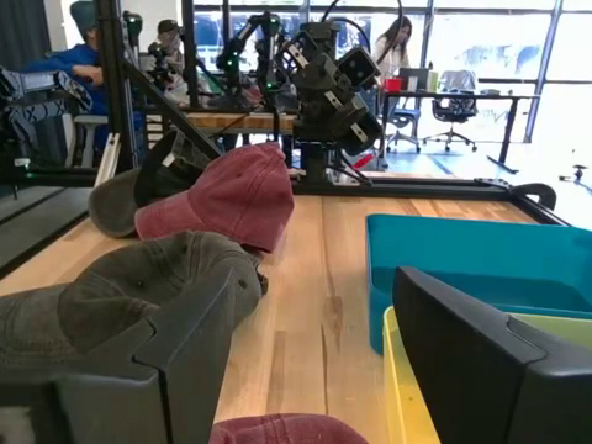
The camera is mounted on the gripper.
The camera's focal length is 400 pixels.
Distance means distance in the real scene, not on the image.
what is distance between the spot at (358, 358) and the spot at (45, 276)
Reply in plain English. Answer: The direct distance between the spot at (358, 358) and the spot at (45, 276) works out to 362 millimeters.
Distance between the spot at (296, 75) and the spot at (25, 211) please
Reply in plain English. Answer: The segment joining the spot at (296, 75) and the spot at (25, 211) has a length of 3476 millimeters.
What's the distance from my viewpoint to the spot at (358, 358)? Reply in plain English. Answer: The spot at (358, 358) has a depth from the camera of 349 millimeters.
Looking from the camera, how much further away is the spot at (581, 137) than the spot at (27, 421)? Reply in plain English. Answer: Along the depth axis, the spot at (581, 137) lies beyond the spot at (27, 421) by 3677 millimeters.
